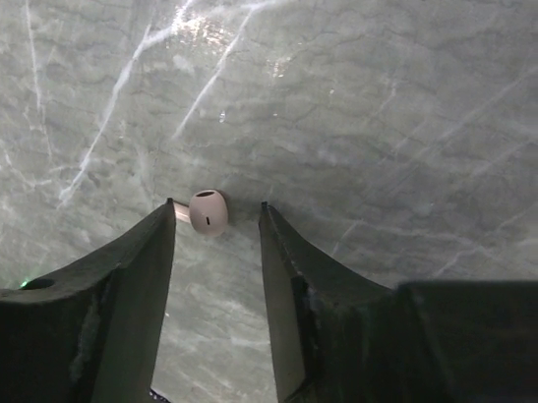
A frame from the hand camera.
What side-to-side motion aligns the claw with the tiny beige stemmed plastic earbud at (208,211)? Measure in cm. left by 0.3 centimeters
